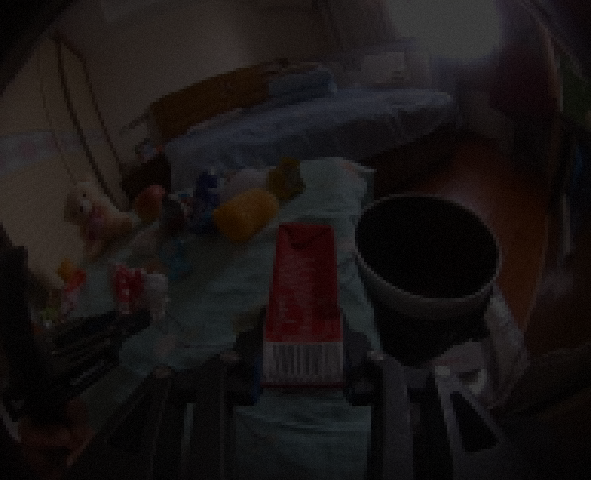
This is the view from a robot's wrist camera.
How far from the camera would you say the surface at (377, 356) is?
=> Around 7.5 cm.
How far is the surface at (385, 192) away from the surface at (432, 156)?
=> Around 50.9 cm.
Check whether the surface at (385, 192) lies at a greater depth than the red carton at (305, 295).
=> Yes.
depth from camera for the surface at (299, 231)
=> Around 12.4 cm.
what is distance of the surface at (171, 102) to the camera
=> Around 175.5 cm.
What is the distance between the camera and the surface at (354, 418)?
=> Around 11.9 cm.
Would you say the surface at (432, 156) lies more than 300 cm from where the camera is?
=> No.
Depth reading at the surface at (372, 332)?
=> Around 17.9 cm.
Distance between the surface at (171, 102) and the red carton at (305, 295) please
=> Around 271.8 cm.
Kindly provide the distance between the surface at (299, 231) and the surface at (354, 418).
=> Around 12.7 cm.
